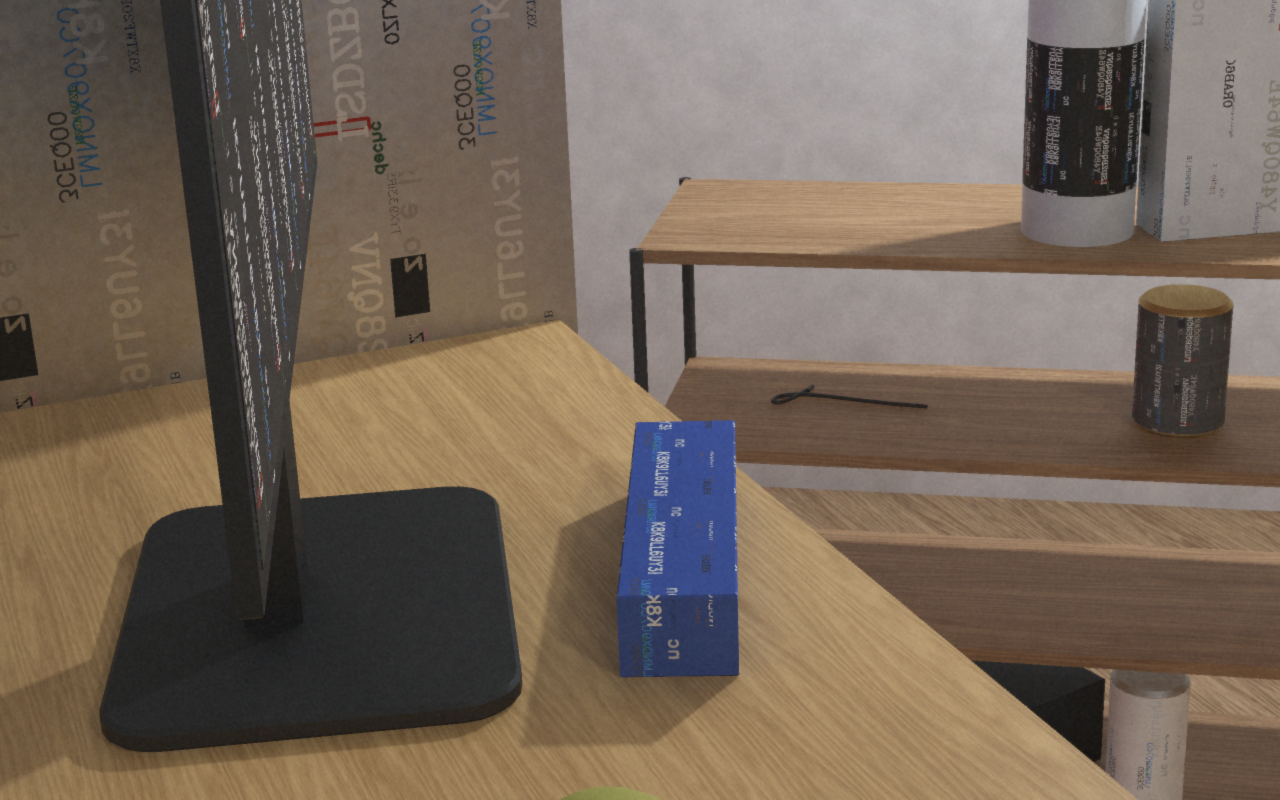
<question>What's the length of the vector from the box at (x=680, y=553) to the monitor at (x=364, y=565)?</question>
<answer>About 6.2 inches</answer>
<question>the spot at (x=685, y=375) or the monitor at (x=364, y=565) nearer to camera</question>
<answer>The monitor at (x=364, y=565)</answer>
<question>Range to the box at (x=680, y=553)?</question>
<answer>About 33.2 inches</answer>
